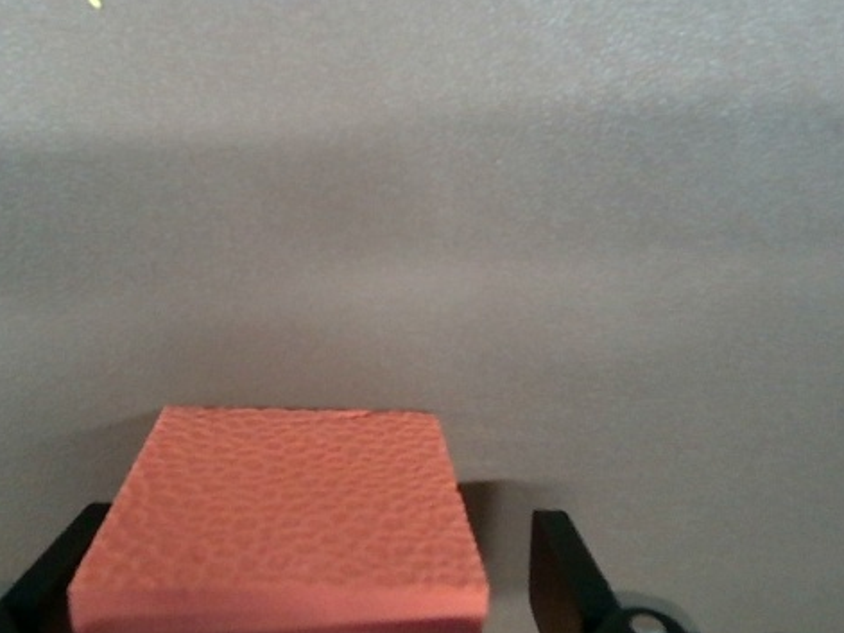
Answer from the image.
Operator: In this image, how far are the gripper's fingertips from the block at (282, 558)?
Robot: 63 millimetres.
